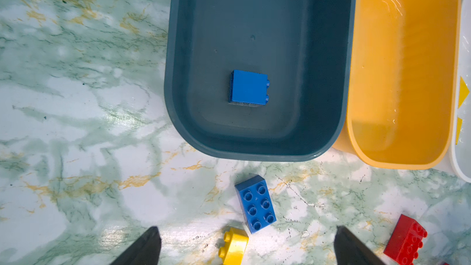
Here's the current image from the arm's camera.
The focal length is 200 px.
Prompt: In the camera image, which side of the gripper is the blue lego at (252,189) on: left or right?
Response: right

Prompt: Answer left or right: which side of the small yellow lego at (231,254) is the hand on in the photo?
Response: right

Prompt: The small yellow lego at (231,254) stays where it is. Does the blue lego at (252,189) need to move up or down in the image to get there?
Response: down

